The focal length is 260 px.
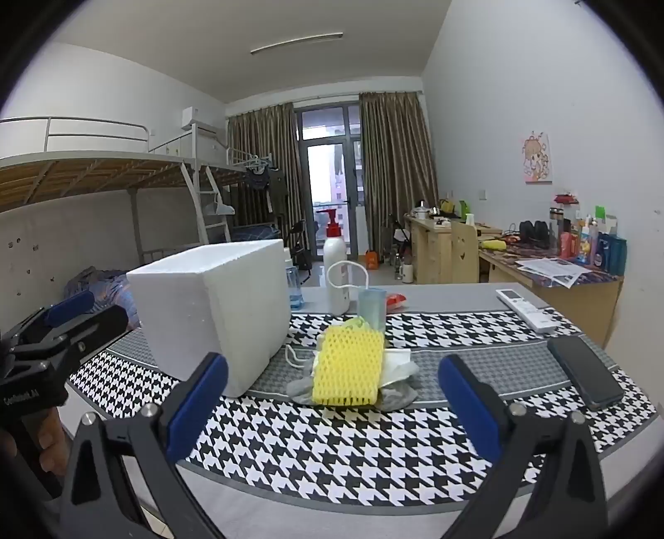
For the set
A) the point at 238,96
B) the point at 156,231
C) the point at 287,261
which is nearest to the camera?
the point at 287,261

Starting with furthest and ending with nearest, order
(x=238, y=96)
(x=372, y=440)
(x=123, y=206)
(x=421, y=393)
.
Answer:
(x=238, y=96) > (x=123, y=206) > (x=421, y=393) > (x=372, y=440)

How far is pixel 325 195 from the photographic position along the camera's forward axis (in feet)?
13.174

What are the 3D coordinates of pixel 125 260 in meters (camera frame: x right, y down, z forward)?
(-2.129, -0.225, 1.962)

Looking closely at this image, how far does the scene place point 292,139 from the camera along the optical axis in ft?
11.784

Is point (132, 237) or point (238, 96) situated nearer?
point (132, 237)

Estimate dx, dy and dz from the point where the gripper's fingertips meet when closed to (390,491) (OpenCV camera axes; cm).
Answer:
(4.6, 13.2, 2.0)

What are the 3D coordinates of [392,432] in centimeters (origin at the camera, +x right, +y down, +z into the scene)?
(5.9, 14.7, 21.4)

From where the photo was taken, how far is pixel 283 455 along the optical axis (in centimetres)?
19.4

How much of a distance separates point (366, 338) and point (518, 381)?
8.31 inches

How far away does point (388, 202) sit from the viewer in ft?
12.042

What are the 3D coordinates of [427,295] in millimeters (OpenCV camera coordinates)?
(212, 30, 541)

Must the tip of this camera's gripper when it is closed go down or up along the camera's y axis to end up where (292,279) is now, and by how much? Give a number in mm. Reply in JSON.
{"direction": "up", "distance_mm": 42}

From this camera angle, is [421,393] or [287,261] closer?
[421,393]

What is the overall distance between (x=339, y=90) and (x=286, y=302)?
425.8 centimetres

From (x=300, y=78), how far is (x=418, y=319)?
429.0cm

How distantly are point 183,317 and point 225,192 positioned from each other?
13.971 feet

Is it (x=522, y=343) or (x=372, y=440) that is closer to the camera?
(x=372, y=440)

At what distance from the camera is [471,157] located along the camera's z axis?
6.684ft

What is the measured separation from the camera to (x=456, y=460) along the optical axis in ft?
0.541

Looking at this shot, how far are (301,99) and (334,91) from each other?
22.07 inches

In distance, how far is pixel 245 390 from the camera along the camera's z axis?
0.279 m

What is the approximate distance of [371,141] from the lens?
135.28 inches

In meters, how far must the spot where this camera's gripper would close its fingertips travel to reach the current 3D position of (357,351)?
0.159

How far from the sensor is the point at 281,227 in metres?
3.998

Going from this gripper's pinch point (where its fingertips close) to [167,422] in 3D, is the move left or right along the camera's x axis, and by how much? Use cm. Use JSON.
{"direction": "left", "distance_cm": 5.4}

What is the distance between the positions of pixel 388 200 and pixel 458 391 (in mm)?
3882
